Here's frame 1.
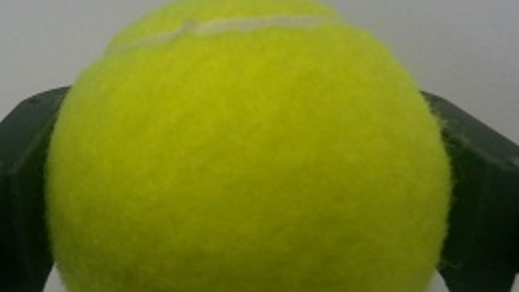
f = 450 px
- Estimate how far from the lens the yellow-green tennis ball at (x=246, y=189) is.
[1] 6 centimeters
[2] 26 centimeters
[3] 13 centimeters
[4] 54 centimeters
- [1]
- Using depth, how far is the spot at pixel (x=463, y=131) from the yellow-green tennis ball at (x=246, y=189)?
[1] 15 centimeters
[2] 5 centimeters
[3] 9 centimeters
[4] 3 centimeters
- [2]
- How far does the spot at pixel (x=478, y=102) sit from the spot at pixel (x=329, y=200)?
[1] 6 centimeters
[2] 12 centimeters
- [2]
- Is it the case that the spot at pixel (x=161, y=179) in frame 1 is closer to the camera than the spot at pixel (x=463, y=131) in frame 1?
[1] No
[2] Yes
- [2]
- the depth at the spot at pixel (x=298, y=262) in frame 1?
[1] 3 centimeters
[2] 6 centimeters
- [2]
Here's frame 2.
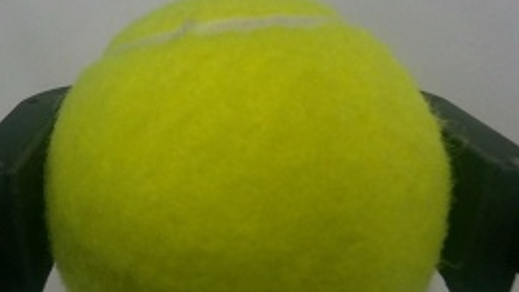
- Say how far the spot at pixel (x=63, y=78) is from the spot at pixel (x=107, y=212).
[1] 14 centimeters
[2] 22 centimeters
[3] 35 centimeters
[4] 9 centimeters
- [1]
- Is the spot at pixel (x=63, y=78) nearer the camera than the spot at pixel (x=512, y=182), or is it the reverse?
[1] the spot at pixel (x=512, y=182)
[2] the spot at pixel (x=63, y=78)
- [1]
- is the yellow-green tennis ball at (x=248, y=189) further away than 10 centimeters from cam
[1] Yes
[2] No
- [2]
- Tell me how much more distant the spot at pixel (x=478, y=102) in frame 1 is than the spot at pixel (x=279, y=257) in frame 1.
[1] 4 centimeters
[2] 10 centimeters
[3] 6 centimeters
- [2]
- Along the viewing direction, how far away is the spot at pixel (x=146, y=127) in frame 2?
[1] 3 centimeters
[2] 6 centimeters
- [2]
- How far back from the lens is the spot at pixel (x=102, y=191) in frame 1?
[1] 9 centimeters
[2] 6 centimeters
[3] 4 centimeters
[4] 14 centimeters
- [2]
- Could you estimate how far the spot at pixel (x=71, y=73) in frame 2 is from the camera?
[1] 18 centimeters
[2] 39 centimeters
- [1]
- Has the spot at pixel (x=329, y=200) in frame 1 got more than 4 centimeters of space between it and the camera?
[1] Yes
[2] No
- [1]
